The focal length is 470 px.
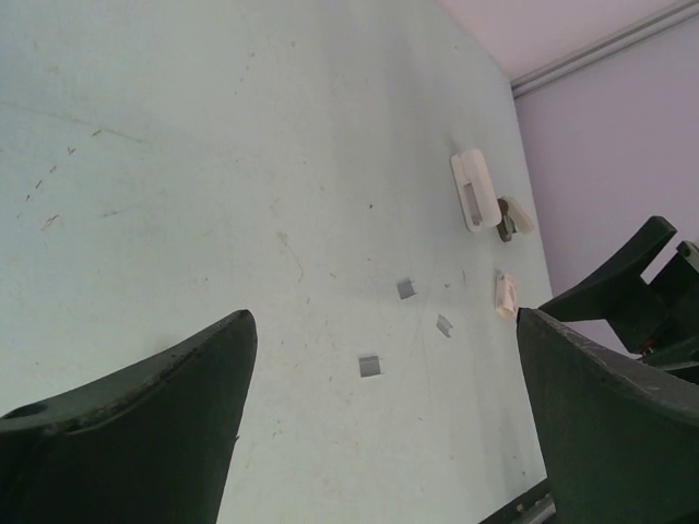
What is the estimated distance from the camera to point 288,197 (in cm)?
37.8

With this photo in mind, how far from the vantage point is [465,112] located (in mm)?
689

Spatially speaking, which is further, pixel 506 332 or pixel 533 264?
pixel 533 264

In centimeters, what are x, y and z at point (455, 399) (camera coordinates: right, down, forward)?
(11.4, 14.6, 49.2)

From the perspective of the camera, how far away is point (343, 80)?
1.539 ft

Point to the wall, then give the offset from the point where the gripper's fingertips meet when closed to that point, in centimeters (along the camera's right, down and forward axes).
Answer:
[624, 142], offset (47.3, -23.0, 63.6)

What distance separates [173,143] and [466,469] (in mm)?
409

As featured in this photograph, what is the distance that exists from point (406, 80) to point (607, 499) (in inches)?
21.83

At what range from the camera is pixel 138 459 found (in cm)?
8.4

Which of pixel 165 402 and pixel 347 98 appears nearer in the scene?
pixel 165 402

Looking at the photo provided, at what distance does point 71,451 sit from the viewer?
0.220ft

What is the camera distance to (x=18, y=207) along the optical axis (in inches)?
9.47

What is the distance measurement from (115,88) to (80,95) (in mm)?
22

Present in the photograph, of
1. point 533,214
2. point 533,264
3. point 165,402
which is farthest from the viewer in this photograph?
point 533,214

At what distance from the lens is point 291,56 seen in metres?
0.418

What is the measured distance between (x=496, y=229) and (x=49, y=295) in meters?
0.570

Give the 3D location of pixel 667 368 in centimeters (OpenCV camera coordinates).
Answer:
(21.4, 7.2, 29.6)

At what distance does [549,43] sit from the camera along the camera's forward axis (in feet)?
2.639
